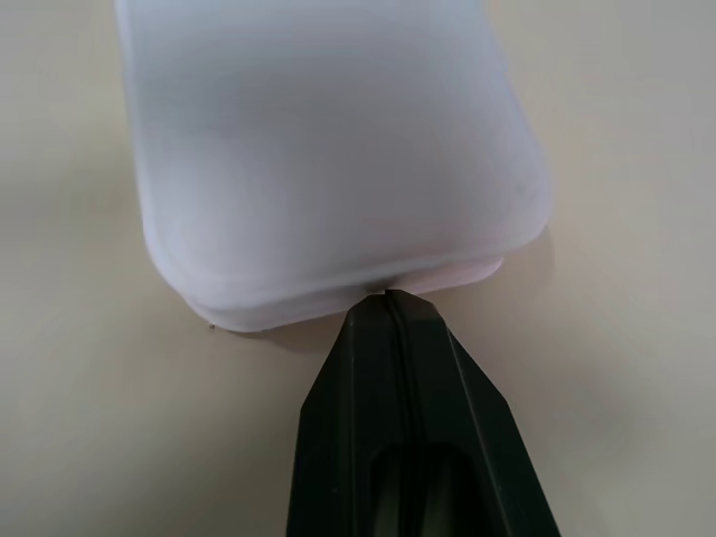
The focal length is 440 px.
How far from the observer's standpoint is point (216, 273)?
80mm

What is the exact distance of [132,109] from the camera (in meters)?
0.08

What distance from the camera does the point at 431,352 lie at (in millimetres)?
67

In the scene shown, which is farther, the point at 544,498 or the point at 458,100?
the point at 458,100

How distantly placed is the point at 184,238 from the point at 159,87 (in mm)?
30

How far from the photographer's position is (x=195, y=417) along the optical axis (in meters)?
0.09

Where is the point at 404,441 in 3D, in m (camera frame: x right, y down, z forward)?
(0.007, 0.023, 0.057)

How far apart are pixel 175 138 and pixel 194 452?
61 millimetres

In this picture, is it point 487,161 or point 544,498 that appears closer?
point 544,498

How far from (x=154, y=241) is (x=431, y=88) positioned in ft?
0.20

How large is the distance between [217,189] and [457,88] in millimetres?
51

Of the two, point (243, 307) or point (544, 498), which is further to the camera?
point (243, 307)

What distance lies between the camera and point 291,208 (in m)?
0.08

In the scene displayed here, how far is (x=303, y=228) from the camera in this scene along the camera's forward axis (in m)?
0.08

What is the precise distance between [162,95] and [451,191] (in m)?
0.06

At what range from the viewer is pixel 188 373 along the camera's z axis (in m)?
0.09

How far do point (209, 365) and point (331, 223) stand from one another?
0.125 feet

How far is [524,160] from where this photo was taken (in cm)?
9.1

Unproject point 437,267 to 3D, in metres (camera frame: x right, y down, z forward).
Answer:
(0.017, 0.000, 0.087)

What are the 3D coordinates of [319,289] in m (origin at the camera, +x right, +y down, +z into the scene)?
(-0.006, 0.004, 0.079)

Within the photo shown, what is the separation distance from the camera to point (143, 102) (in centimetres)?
8.3
